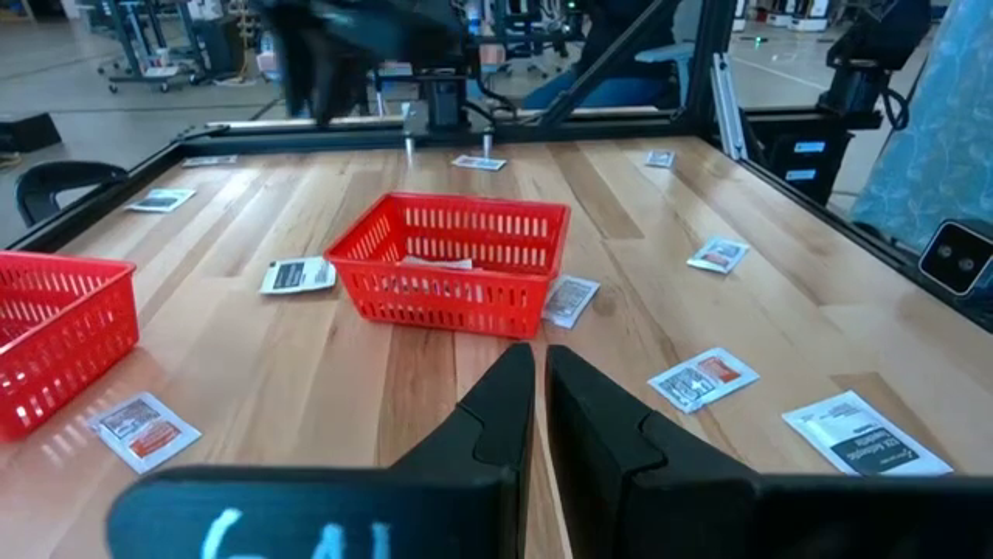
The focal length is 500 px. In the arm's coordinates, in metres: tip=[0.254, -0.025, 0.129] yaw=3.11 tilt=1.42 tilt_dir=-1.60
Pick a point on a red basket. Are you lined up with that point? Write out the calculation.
Red basket: at (484, 300)
Spot straight below the gripper: below the picture
Error right in the picture ~ -0.023 m
Error up in the picture ~ 0.186 m
Picture right, in the arm's axes = (cos(yaw), sin(yaw)) = (cos(3.11), sin(3.11)) = (-1.000, 0.032)
Picture up, in the arm's axes = (-sin(yaw), cos(yaw)) = (-0.032, -1.000)
Move = error right * picture right + error up * picture up = -0.023 * (-1.000, 0.032) + 0.186 * (-0.032, -1.000) = (0.017, -0.187) m
Goal = tip + move = (0.254, -0.025) + (0.017, -0.187) = (0.271, -0.212) m
Length of the move = sqrt(0.017**2 + (-0.187)**2) = 0.188 m
Lined up (within 0.02 m)? 0.188 >= 0.02, so no
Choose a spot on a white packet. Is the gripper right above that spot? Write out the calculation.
White packet: at (140, 427)
Spot straight below the gripper: below the picture
Error right in the picture ~ -0.217 m
Error up in the picture ~ 0.120 m
Picture right, in the arm's axes = (cos(yaw), sin(yaw)) = (cos(3.11), sin(3.11)) = (-1.000, 0.032)
Picture up, in the arm's axes = (-sin(yaw), cos(yaw)) = (-0.032, -1.000)
Move = error right * picture right + error up * picture up = -0.217 * (-1.000, 0.032) + 0.120 * (-0.032, -1.000) = (0.213, -0.127) m
Goal = tip + move = (0.254, -0.025) + (0.213, -0.127) = (0.467, -0.152) m
Length of the move = sqrt(0.213**2 + (-0.127)**2) = 0.248 m
Lined up (within 0.02 m)? 0.248 >= 0.02, so no
